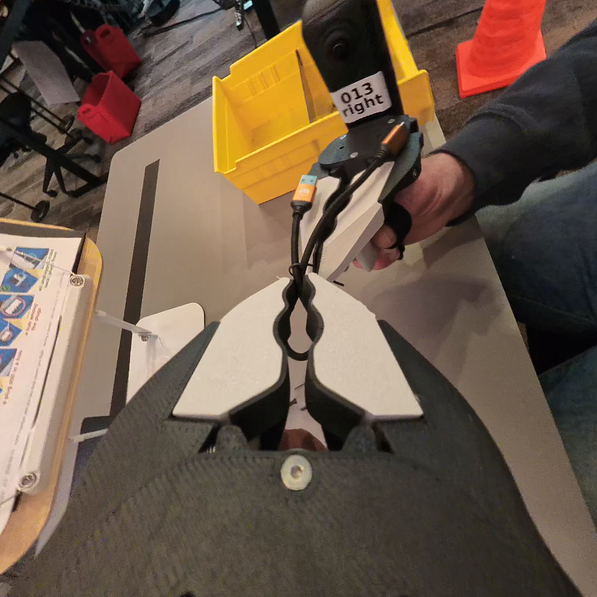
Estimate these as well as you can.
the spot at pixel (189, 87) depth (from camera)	2013 millimetres
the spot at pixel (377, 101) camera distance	191 millimetres
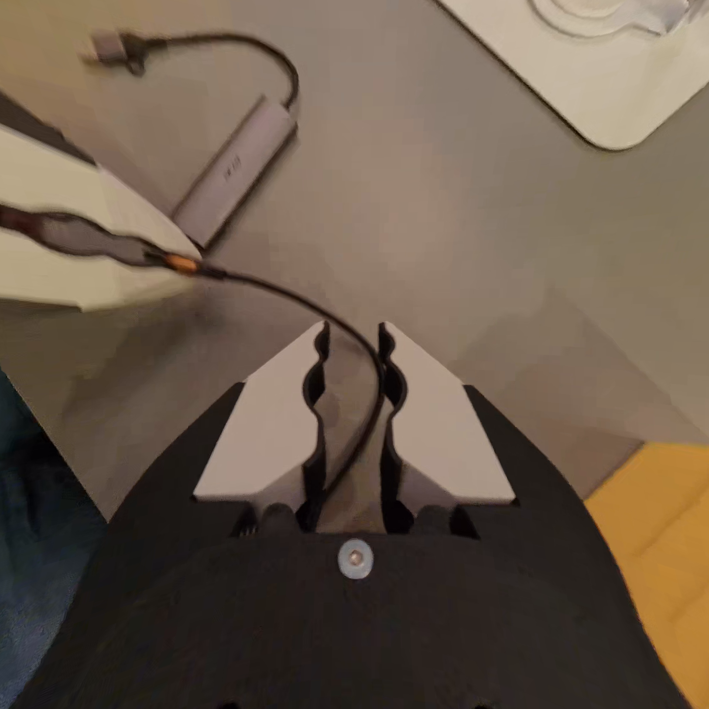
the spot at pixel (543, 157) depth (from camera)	214 millimetres
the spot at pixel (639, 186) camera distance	212 millimetres
